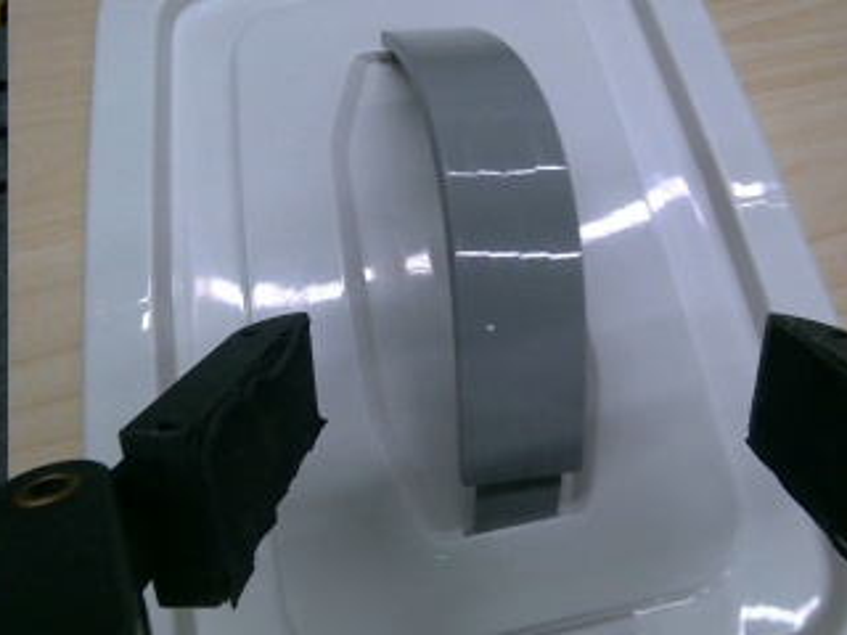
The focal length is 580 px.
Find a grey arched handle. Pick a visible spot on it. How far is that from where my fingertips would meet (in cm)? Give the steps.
Where the fingertips would meet: pixel (539, 350), depth ≈ 11.2 cm
Grey arched handle: pixel (512, 231), depth ≈ 10.0 cm
Ahead = object depth - fingertip depth = 10.0 - 11.2 = -1.2 cm
Right of the fingertips ≈ -0.6 cm
Down from the fingertips ≈ -2.1 cm
Total distance = √(ahead² + right² + down²) = √((-1.2)² + (-0.6)² + (-2.1)²) = 2.5 cm
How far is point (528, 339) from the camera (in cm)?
10.1
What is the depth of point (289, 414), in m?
0.082
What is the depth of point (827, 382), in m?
0.077
